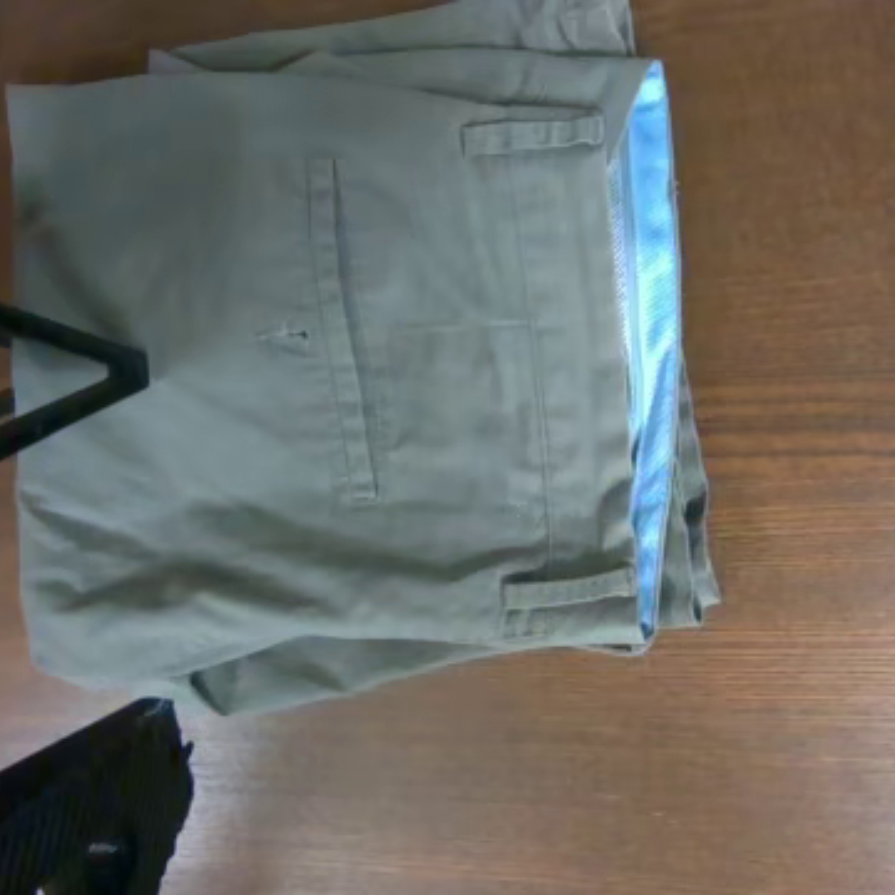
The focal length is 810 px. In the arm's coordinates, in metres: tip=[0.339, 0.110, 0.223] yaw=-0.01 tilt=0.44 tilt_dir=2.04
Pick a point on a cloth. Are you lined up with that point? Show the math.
Cloth: at (336, 520)
Going straight down, the gripper lands at: (688, 513)
Error right in the picture ≈ -0.142 m
Error up in the picture ≈ -0.005 m
Picture right, in the arm's axes = (cos(yaw), sin(yaw)) = (cos(-0.01), sin(-0.01)) = (1.000, -0.010)
Picture up, in the arm's axes = (-sin(yaw), cos(yaw)) = (0.010, 1.000)
Move = error right × picture right + error up × picture up = -0.142 × (1.000, -0.010) + (-0.005) × (0.010, 1.000) = (-0.142, -0.004) m
New position = tip + move = (0.339, 0.110) + (-0.142, -0.004) = (0.197, 0.106) m
Distance to move = √((-0.142)² + (-0.004)²) = 0.142 m
Lined up (within 0.02 m)? 0.142 ≥ 0.02, so no
